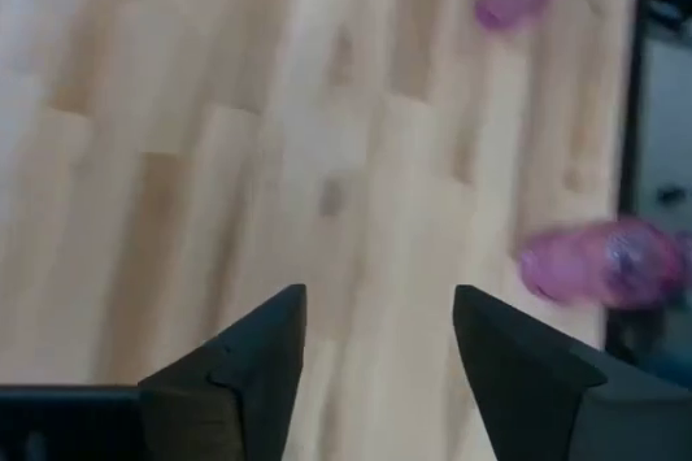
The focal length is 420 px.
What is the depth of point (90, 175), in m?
0.319
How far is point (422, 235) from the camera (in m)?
0.350
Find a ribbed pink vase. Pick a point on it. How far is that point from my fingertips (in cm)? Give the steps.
Where the fingertips would meet: pixel (387, 304), depth ≈ 11.0 cm
Ribbed pink vase: pixel (614, 264), depth ≈ 27.1 cm
Ahead = object depth - fingertip depth = 27.1 - 11.0 = 16.1 cm
Right of the fingertips ≈ 16.3 cm
Down from the fingertips ≈ 0.3 cm
Straight-line distance = √(ahead² + right² + down²) = √(16.1² + 16.3² + 0.3²) = 22.9 cm
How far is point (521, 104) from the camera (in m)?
0.377
